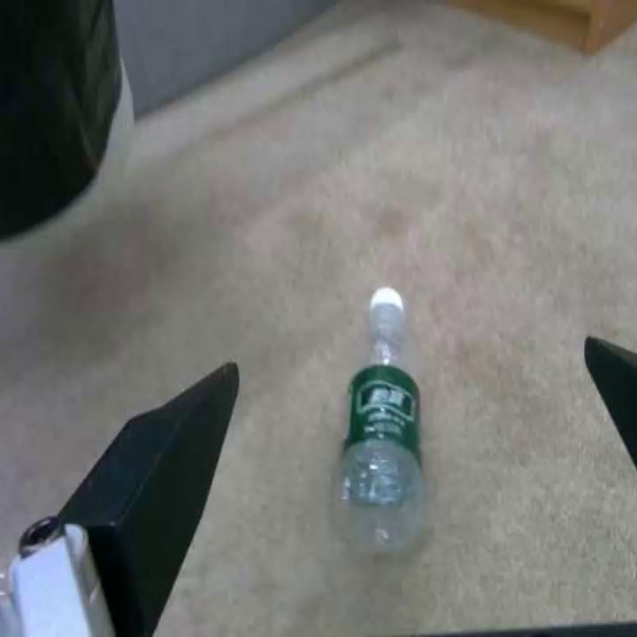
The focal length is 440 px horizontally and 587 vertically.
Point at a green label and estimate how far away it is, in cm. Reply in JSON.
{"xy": [383, 392], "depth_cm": 31.3}
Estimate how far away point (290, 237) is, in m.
0.513
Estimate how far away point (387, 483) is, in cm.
28.5
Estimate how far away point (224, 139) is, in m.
0.643
